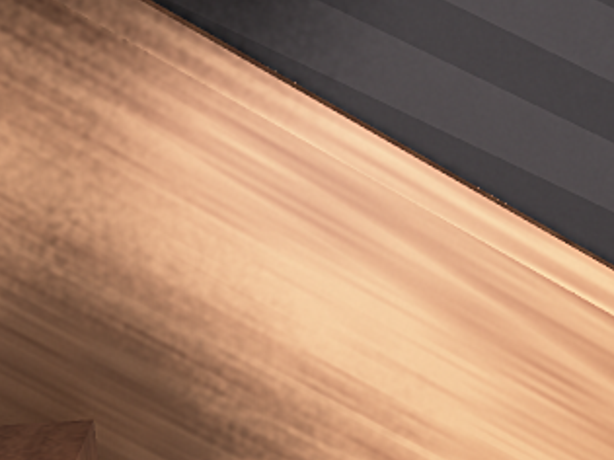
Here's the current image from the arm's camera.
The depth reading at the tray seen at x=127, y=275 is 15.9 cm.
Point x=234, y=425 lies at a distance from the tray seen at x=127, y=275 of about 3.6 cm.
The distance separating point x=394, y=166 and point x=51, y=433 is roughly 8.2 cm.
